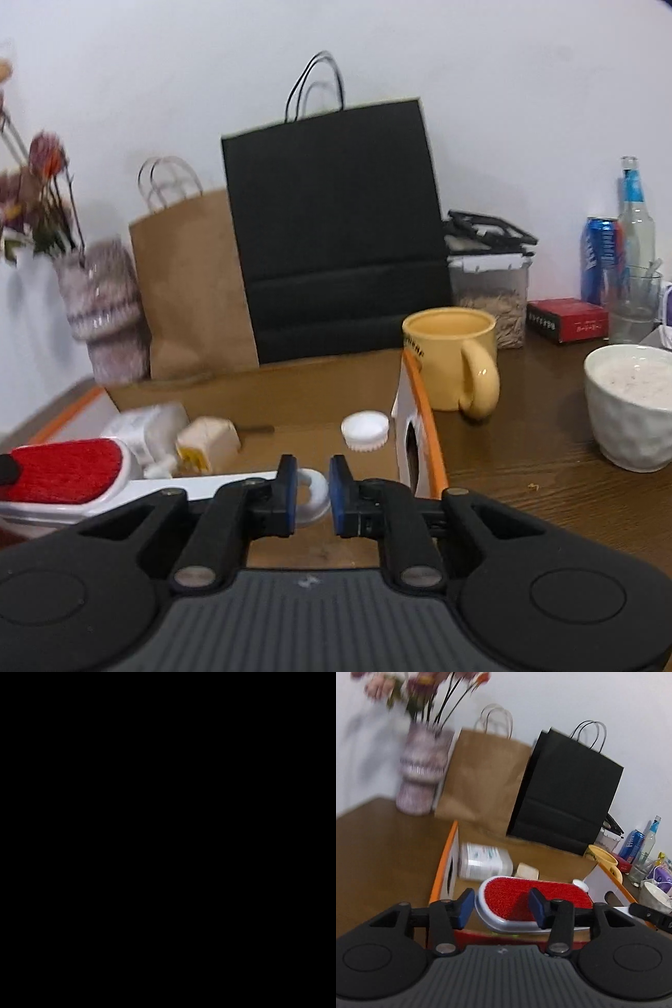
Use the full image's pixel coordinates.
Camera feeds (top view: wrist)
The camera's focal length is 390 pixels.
Question: I'm curious how wide the white cap at 365,427 is. (in cm) A rough figure will do.
Answer: 4

Question: Which sits closer to the camera, the cream block at 209,439 or the lint brush at 66,468, in this frame?
Answer: lint brush

